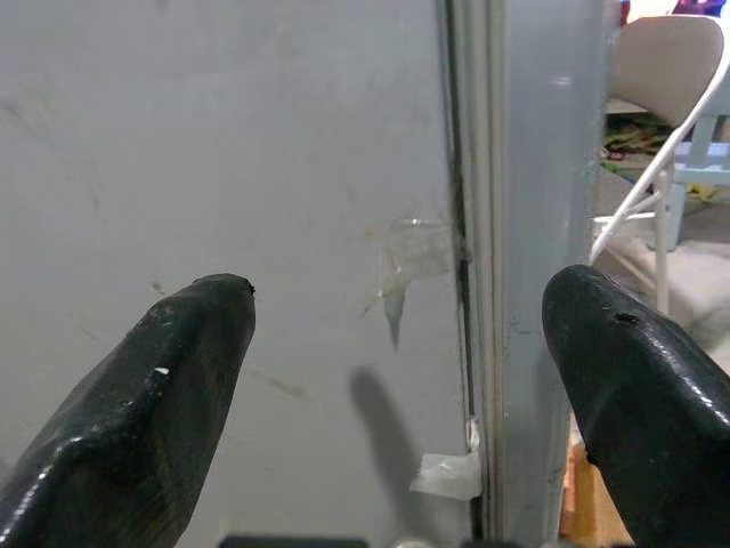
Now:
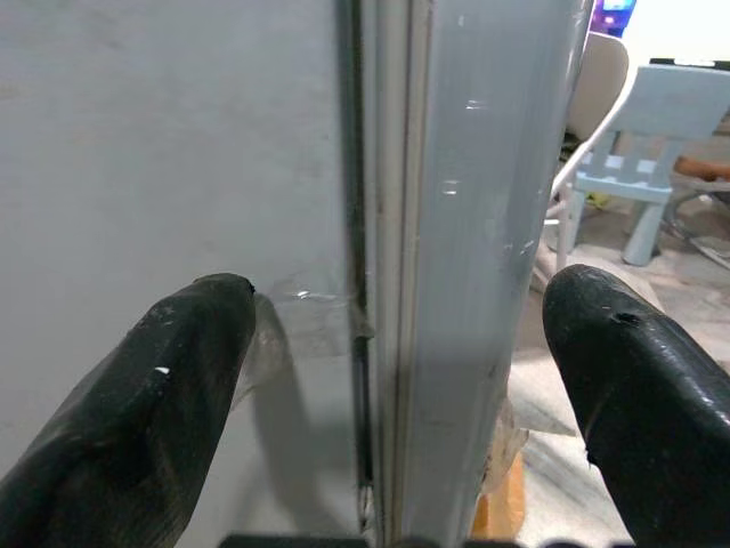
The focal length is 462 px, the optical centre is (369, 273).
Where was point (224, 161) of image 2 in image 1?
[356, 128]
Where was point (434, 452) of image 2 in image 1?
[520, 362]
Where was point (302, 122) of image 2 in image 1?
[408, 94]
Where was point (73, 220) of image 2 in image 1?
[255, 183]
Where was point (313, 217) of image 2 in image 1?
[417, 162]
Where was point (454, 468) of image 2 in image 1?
[540, 379]
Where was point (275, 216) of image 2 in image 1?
[391, 164]
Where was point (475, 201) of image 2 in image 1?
[533, 136]
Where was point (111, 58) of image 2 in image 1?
[287, 69]
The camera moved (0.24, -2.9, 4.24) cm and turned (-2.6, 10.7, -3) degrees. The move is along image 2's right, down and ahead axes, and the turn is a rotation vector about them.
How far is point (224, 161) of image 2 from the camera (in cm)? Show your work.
In image 1: (356, 128)
Lens distortion: small
Without the rotation = (356, 128) rotated by (2.6, -10.7, 3) degrees = (276, 98)
Shift in y = 98 - 161 = -63 px
Pixels from centre = 98 - 273 = -175 px
Depth = (focal length * move down - pixels from centre * move ahead) / shift = (462 * (-2.9) - (-175) * 4.24) / (-63) = (-1339.8 - (-742)) / (-63) = -597.8 / (-63) = 9.5 cm
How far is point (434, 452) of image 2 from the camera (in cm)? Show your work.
In image 1: (520, 362)
Lens distortion: small
Without the rotation = (520, 362) rotated by (2.6, -10.7, 3) degrees = (424, 342)
Shift in y = 342 - 452 = -110 px
Pixels from centre = 342 - 273 = 69 px
Depth = (focal length * move down - pixels from centre * move ahead) / shift = (462 * (-2.9) - 69 * 4.24) / (-110) = (-1339.8 - 292.56) / (-110) = -1632.36 / (-110) = 14.8 cm
